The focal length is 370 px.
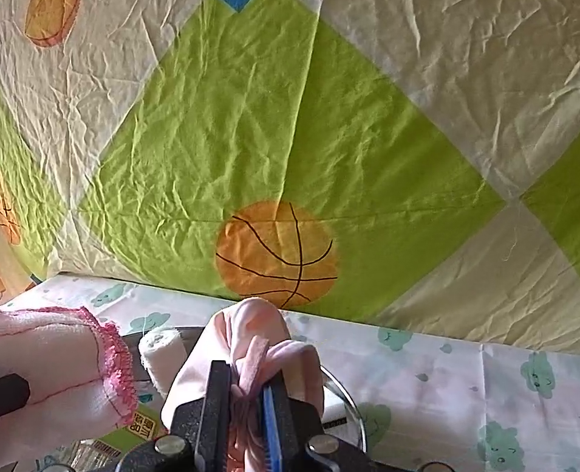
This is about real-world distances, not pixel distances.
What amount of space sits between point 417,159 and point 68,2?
483mm

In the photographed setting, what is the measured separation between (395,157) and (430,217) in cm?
6.8

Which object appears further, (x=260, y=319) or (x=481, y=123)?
(x=481, y=123)

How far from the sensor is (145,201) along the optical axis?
0.443m

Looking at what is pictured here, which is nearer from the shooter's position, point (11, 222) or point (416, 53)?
point (416, 53)

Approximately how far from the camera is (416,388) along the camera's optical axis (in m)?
0.326

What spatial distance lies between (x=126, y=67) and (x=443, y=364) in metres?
0.488

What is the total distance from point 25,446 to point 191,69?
0.369m

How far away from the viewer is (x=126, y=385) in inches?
6.51

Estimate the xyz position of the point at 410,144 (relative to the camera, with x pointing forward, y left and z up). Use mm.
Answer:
(325, -112, 85)

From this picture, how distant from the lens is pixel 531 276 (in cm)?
34.8

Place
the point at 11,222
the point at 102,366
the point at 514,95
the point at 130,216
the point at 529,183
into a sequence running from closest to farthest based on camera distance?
the point at 102,366
the point at 514,95
the point at 529,183
the point at 130,216
the point at 11,222

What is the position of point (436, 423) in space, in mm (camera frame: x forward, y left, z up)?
(279, -133, -157)

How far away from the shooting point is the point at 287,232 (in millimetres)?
400

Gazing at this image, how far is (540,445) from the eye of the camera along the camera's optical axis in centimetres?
23.3

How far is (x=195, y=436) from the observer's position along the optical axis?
77 millimetres

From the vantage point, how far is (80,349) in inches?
6.73
